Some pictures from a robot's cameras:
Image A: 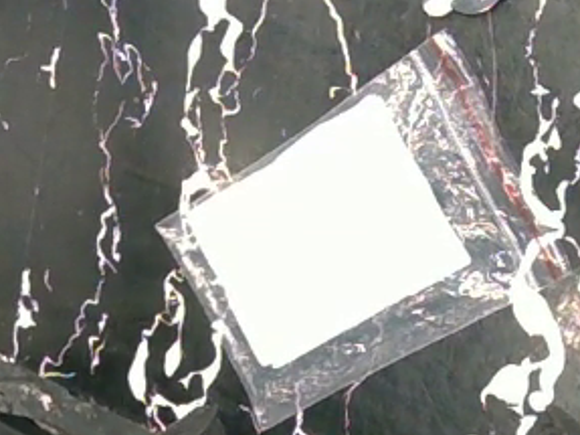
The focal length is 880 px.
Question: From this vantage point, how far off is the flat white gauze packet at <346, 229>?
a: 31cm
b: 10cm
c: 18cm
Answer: a

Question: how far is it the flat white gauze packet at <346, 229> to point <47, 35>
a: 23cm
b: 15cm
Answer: b

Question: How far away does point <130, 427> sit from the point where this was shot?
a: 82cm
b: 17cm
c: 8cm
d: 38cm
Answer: d

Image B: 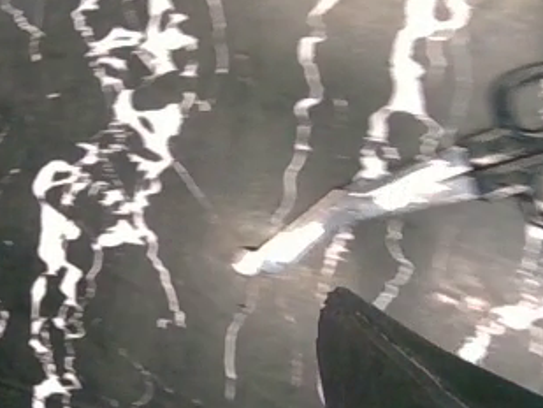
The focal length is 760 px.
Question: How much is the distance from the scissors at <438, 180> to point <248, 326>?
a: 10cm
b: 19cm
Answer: a

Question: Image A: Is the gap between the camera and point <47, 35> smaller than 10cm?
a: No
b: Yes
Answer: a

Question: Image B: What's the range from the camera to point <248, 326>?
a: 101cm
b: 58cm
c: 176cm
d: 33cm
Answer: d

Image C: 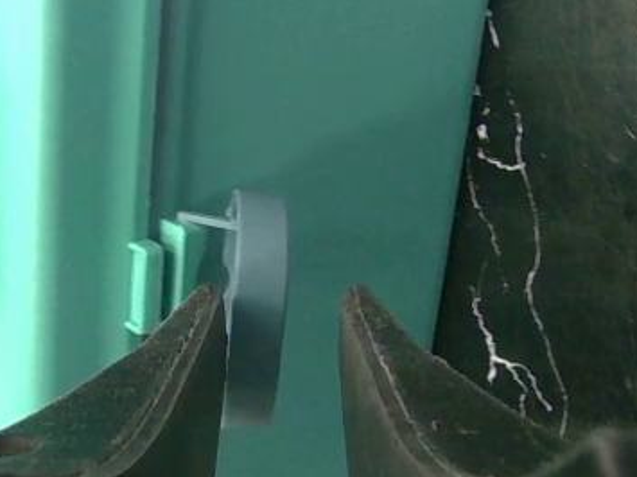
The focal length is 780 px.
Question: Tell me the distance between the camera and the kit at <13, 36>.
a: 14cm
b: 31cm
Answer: a

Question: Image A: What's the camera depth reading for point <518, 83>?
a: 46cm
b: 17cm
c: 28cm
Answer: c

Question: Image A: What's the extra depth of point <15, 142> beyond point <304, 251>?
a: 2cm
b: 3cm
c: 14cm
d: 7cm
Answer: d

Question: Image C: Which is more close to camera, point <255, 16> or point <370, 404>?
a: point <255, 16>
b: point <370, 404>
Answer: b

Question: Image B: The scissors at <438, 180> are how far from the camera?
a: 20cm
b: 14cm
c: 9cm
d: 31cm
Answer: d

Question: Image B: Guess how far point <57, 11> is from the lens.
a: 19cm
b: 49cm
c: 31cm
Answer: c

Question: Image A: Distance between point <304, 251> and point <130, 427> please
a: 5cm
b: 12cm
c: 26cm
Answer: b

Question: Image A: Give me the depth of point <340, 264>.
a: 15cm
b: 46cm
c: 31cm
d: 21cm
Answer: c

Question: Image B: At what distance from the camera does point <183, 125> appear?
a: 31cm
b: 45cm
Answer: a

